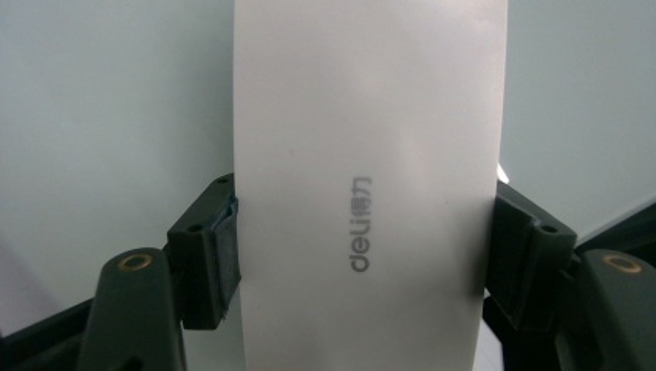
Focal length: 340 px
<question>What is the Euclidean distance between the spot located at (364, 176) and the point at (294, 345)? (Unit: centimetres) Leave out the unit.</question>
<answer>5.0</answer>
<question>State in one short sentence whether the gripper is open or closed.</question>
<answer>The gripper is closed on a white object, with a jaw against each side.</answer>
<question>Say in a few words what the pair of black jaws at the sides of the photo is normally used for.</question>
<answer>Gripping and holding objects</answer>
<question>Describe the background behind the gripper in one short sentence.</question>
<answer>The background is a plain, pale greyish-white surface.</answer>
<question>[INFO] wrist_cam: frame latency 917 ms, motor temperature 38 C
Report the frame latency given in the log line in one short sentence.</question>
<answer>The frame latency is 917 ms.</answer>
